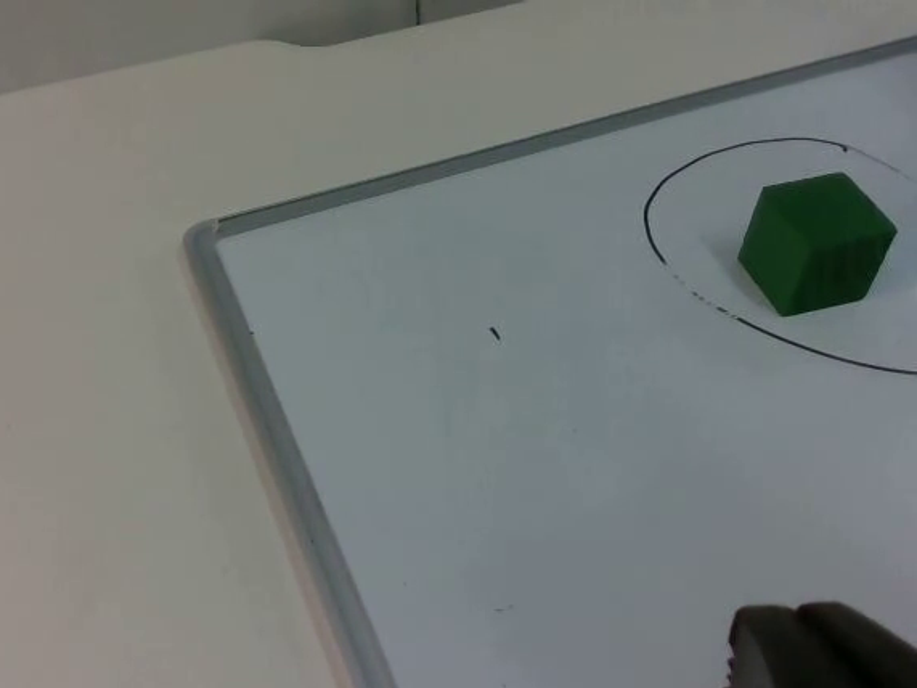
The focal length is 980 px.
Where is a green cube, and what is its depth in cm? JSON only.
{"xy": [818, 237], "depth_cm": 49.4}
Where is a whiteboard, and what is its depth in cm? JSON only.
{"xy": [558, 442], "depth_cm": 47.6}
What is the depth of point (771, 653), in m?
0.104
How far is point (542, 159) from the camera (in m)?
0.625
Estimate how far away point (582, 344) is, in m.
0.519
